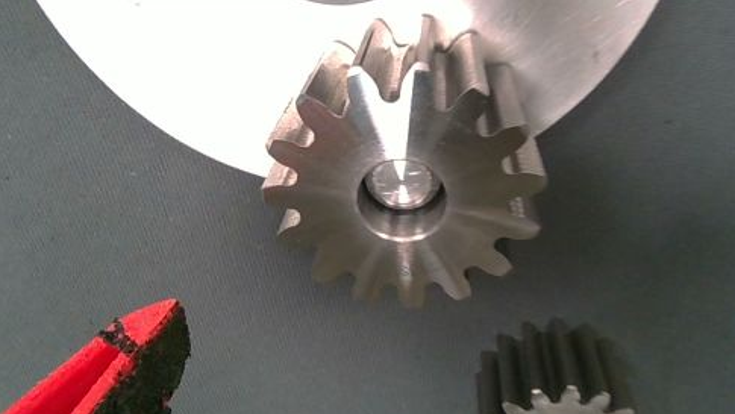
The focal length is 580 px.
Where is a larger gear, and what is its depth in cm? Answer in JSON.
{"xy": [406, 170], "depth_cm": 10.8}
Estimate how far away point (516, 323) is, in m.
0.169
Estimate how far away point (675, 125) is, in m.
0.136
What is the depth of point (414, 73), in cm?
9.3
